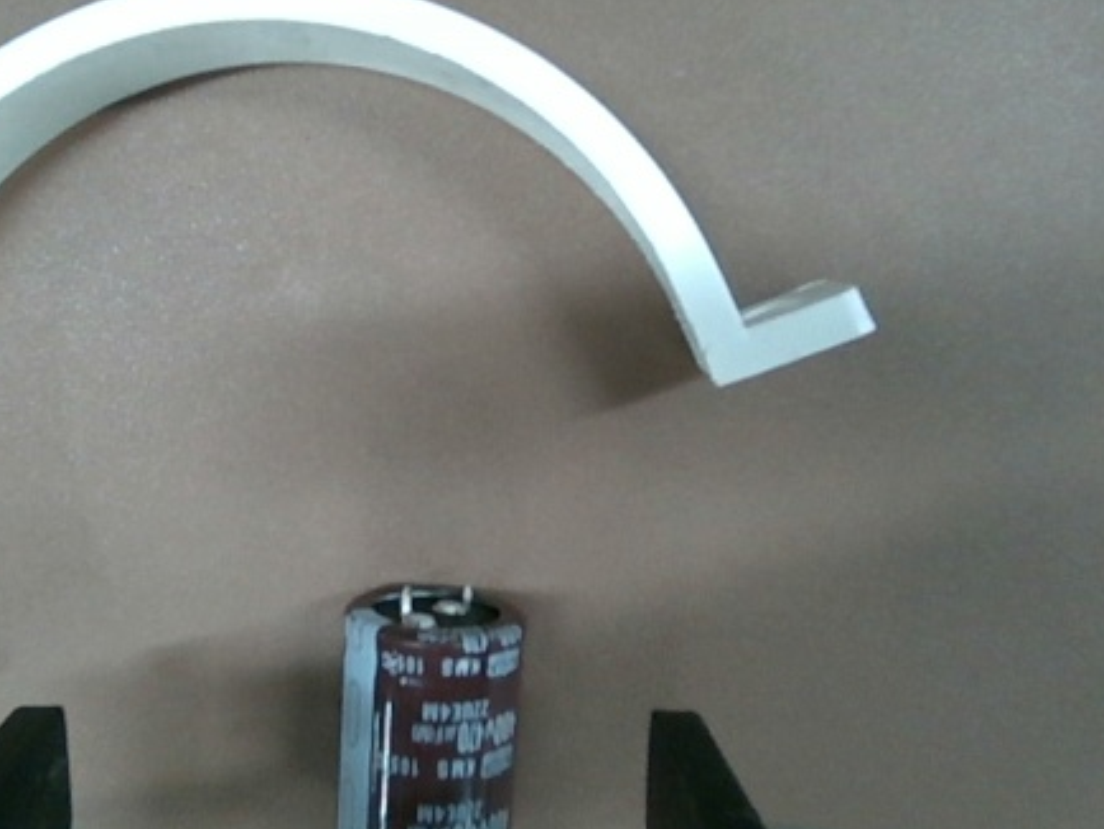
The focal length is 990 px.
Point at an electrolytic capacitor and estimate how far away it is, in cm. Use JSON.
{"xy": [431, 753], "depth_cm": 15.1}
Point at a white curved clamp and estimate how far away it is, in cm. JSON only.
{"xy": [232, 24], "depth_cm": 15.2}
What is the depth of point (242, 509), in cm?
17.9
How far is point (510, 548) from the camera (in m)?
0.18
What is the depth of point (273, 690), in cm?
18.1
